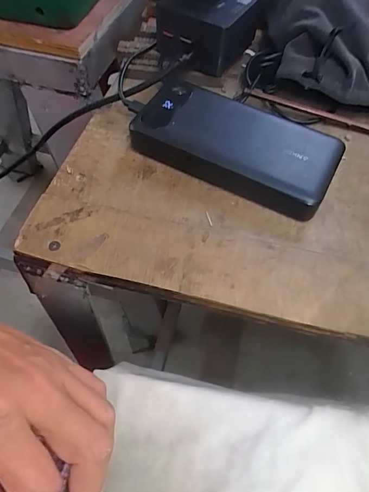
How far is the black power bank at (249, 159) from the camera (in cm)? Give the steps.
Opposite edges: (142, 108), (328, 187)
Physical span: about 15.5 cm
Apparent span = sqrt((328 - 142)^2 + (187 - 108)^2) = 202 px
Focal length: about 380 px
Depth = focal length * physical span / apparent span = 380 * 15.5 / 202 = 29.2 cm
